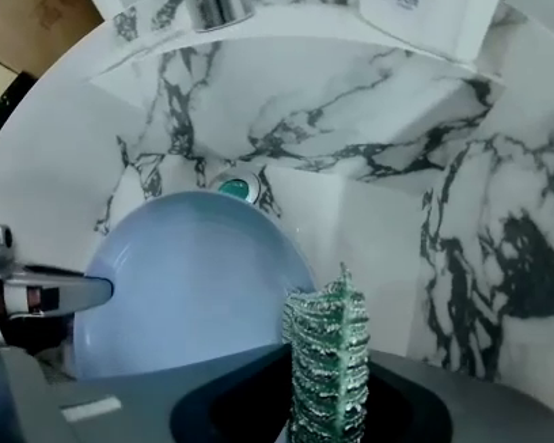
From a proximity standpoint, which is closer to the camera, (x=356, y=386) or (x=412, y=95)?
(x=356, y=386)

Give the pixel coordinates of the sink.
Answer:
(532,243)

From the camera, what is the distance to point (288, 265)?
0.509ft

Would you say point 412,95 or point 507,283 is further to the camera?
point 412,95

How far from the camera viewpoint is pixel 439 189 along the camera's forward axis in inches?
5.46

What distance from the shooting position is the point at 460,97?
83 millimetres

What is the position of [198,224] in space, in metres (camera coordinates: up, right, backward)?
(-0.002, -0.075, -0.196)

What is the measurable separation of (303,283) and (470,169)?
14.1 cm

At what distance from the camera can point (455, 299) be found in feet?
0.276

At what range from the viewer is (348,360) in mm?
59

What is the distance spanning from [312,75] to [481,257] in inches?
5.71

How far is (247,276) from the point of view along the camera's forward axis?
0.561ft

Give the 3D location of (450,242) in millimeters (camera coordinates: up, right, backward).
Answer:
(-12, 115, -106)

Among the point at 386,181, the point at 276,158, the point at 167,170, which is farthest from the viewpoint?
the point at 167,170

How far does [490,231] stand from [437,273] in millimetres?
55

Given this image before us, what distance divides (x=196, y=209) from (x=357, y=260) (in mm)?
155

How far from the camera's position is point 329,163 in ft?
0.621

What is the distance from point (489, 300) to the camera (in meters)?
0.058

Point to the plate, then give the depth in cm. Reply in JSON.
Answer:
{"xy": [188, 299], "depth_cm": 17.3}
